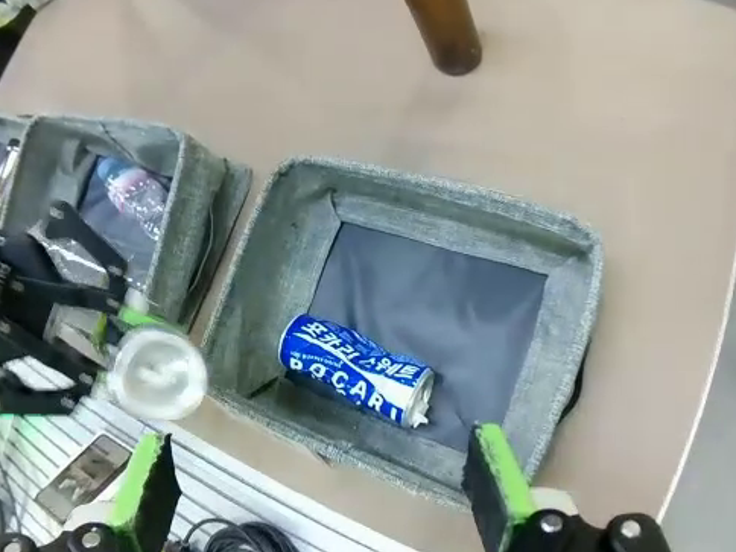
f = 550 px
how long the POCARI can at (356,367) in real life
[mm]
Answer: I'd say 136mm.
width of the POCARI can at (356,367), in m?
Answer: My estimate is 0.05m.
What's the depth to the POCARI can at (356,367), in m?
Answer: The camera is 0.44m from the POCARI can at (356,367).
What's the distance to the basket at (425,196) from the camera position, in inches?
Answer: It's 17in away.
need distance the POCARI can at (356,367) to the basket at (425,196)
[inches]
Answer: It comes to 6in.
